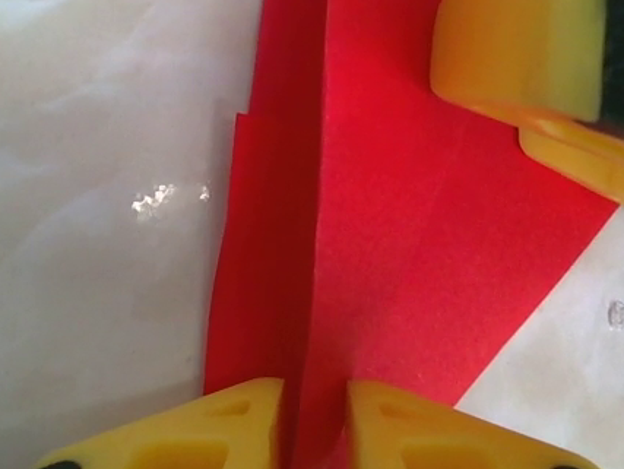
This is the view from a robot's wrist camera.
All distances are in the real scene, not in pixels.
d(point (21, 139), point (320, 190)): 5 cm.
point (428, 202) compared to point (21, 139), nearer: Point (21, 139).
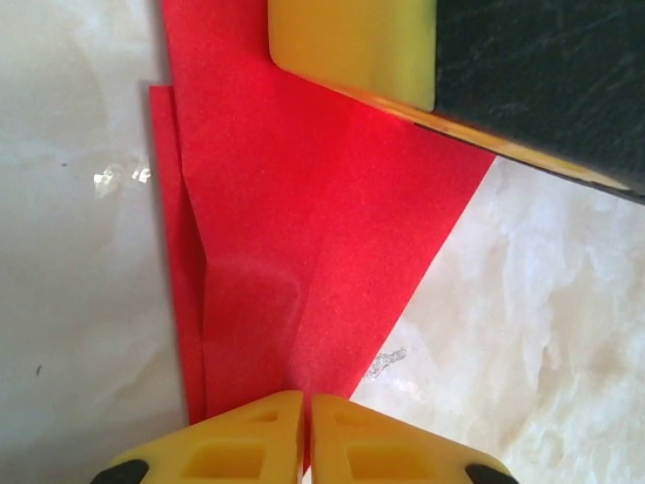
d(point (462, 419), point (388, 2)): 11 cm.
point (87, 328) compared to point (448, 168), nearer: Point (87, 328).
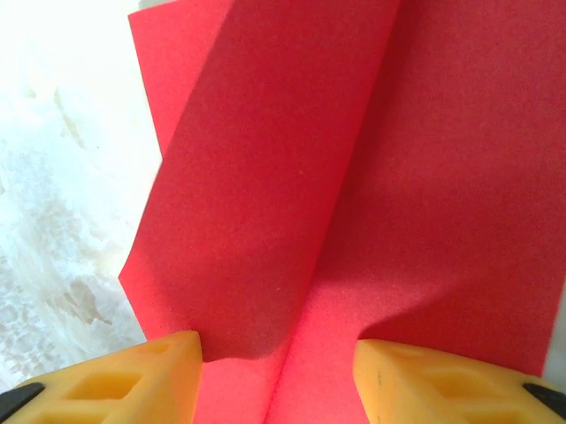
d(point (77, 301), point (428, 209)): 19 cm.
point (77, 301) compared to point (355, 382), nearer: Point (355, 382).
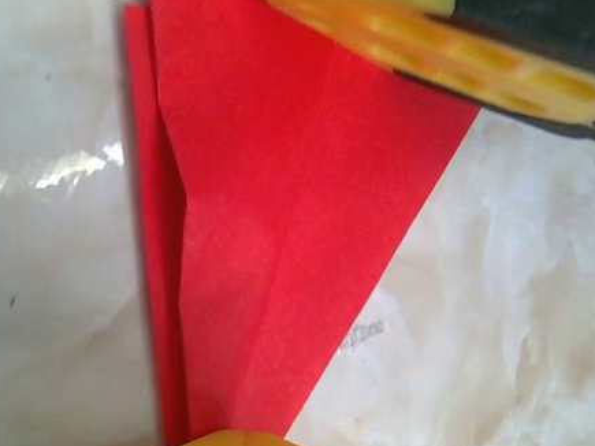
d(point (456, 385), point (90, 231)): 10 cm.
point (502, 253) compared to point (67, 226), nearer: Point (67, 226).
